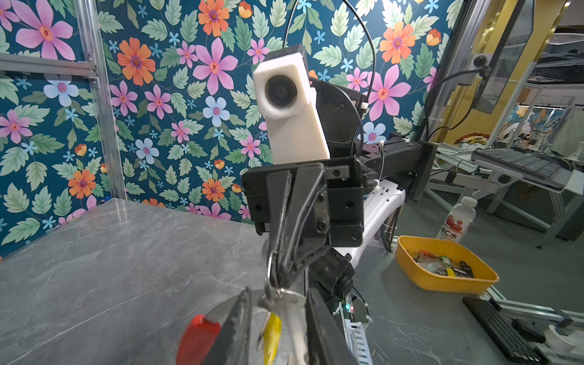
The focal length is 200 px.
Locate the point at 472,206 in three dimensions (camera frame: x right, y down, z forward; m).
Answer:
(0.636, 0.067, 0.672)

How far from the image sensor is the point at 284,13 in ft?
1.786

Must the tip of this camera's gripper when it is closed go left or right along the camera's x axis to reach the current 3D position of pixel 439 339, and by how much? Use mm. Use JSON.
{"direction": "right", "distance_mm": 358}

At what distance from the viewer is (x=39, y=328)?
1.193ft

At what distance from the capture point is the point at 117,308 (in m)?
0.415

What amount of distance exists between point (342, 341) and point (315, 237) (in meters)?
0.087

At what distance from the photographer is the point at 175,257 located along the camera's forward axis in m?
0.552

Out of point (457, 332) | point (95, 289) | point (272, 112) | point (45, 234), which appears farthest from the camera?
point (45, 234)

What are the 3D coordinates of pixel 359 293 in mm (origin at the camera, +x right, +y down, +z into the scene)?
(207, 265, 533)

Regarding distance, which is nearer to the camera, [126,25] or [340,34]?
[340,34]

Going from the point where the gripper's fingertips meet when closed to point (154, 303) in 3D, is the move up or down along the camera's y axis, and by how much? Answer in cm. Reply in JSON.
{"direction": "down", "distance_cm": 18.6}

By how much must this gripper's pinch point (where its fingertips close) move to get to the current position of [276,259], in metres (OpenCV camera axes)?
(-0.001, -0.015, 0.012)

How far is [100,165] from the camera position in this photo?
0.711m

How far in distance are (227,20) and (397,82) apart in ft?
1.645

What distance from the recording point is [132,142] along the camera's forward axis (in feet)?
2.387

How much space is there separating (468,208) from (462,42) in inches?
18.60

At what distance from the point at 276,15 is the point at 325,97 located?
474 mm

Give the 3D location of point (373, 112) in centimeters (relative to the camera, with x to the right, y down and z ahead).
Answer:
(28.2, -20.4, 61.2)

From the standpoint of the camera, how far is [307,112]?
154 mm

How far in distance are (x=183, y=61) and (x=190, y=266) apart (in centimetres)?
55.4

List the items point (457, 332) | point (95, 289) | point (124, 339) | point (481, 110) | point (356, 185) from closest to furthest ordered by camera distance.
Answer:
point (356, 185) < point (124, 339) < point (95, 289) < point (457, 332) < point (481, 110)

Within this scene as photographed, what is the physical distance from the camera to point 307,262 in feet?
0.398

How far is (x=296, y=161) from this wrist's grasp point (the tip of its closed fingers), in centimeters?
11.0

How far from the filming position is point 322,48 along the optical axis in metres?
0.565

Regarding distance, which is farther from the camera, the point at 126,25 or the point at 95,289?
the point at 126,25

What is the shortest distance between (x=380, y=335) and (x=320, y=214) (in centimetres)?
45.2
